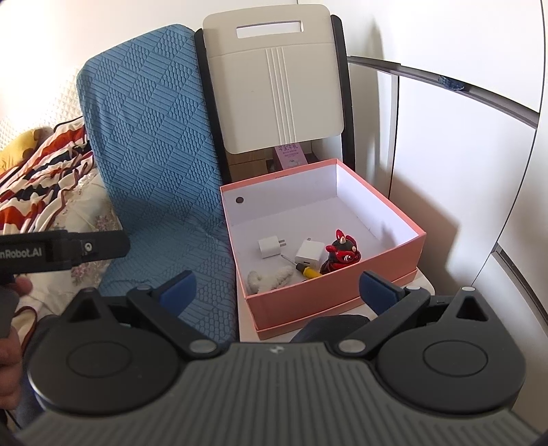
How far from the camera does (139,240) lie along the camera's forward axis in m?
0.638

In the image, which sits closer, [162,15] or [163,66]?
[163,66]

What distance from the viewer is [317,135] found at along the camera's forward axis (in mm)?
551

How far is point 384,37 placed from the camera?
1.543 ft

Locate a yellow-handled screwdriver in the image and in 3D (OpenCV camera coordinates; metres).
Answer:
(308, 271), at (0.054, 0.106, 0.460)

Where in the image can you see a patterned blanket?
(41, 178)

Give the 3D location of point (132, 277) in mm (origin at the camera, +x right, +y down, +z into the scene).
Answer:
(-368, 159, 545)

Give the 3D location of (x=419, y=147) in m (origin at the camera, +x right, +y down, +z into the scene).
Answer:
(0.319, -0.151, 0.499)

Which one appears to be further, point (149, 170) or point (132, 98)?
point (149, 170)

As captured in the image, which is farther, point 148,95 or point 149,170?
point 149,170

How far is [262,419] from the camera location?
0.036 m

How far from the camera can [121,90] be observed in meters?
0.451

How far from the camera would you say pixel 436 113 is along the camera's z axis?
0.413 m

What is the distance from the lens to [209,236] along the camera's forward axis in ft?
2.024

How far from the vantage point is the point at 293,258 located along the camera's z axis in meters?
0.516

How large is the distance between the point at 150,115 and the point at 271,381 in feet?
1.919

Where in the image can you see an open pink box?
[308, 298]

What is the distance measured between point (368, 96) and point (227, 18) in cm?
43.9

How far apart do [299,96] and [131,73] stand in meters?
0.387

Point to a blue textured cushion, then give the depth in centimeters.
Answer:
[154,154], 53.4 centimeters

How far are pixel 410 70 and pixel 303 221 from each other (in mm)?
444
